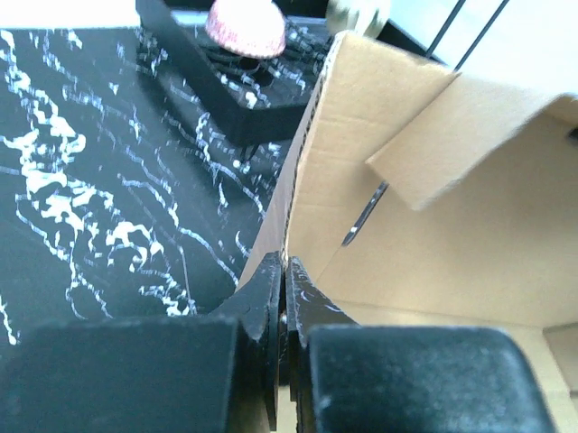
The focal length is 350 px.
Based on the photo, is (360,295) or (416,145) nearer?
(416,145)

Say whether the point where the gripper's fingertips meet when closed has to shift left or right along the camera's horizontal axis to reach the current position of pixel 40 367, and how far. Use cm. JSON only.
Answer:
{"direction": "left", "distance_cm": 2.1}

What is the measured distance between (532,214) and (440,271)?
0.236 feet

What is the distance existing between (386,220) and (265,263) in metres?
0.116

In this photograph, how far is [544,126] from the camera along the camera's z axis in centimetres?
17.7

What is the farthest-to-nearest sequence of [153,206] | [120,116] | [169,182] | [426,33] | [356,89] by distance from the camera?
[426,33]
[120,116]
[169,182]
[153,206]
[356,89]

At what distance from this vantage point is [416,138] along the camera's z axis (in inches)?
6.34

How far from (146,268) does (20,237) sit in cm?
9.0

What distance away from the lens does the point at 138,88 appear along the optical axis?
0.398 meters

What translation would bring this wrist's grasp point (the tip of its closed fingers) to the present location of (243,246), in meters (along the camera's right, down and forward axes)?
(-0.039, 0.004, 0.157)

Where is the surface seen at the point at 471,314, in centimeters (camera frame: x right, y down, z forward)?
(16.2, 8.5, 31.2)

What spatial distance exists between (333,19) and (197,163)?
39.1 centimetres

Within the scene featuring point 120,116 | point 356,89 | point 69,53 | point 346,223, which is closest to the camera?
point 356,89

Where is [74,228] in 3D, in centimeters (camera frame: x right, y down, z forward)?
(-16.6, 0.7, 26.9)

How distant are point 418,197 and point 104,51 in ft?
1.427

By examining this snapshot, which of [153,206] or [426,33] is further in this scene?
[426,33]

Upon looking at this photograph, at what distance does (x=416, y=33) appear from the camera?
685 mm

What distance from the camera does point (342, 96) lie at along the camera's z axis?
15.6 cm

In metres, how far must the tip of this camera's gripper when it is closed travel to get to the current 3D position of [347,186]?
0.069

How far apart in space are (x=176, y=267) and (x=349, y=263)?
133 mm

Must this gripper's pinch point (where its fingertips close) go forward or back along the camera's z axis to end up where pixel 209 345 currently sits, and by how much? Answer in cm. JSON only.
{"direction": "back", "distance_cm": 11.6}

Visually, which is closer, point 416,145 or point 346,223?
point 416,145

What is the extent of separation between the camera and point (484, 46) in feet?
1.875

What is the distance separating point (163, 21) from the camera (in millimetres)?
390

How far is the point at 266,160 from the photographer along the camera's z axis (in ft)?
1.270

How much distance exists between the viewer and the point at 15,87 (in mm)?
342

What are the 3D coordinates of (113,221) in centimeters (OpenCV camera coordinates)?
(-14.3, 0.1, 28.3)
